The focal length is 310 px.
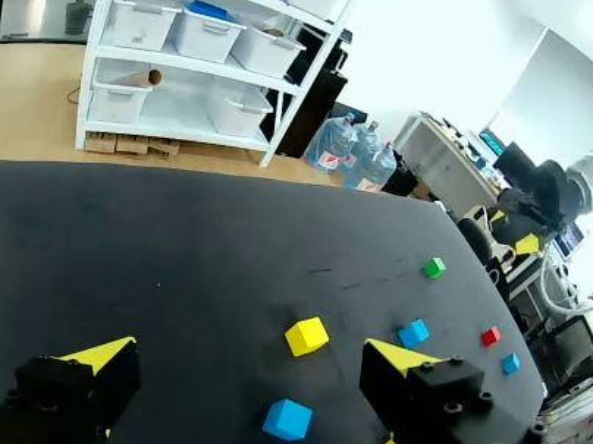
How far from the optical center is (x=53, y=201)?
270mm

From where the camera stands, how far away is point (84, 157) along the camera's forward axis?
48.18 inches

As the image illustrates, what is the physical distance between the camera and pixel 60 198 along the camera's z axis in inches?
10.94

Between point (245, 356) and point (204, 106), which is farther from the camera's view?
point (204, 106)

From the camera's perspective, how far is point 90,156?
1.25 meters

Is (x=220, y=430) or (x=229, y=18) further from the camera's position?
(x=229, y=18)

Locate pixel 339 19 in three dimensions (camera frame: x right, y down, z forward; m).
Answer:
(0.256, -1.013, 1.309)

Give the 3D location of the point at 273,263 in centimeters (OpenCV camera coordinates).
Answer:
(-2.8, 5.2, 38.8)

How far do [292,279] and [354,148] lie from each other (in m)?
1.92

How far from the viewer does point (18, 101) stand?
3.892 feet

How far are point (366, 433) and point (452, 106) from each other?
10.442 ft

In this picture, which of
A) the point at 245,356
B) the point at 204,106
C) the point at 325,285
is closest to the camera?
the point at 245,356

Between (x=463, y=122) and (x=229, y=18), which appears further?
(x=463, y=122)

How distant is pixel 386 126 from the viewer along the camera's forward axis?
2660 millimetres

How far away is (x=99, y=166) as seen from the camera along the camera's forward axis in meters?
0.34

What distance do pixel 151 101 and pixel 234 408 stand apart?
5.525 ft

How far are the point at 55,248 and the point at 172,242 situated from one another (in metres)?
0.13

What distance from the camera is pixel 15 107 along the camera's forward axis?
1.15 meters

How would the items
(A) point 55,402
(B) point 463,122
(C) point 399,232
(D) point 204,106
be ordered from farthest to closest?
1. (B) point 463,122
2. (D) point 204,106
3. (C) point 399,232
4. (A) point 55,402

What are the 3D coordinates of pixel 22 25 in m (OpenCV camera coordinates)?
(-2.421, -1.915, 1.551)

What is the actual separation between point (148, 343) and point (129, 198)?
184mm

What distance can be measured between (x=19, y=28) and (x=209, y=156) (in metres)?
2.48

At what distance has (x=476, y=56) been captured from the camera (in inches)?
91.28
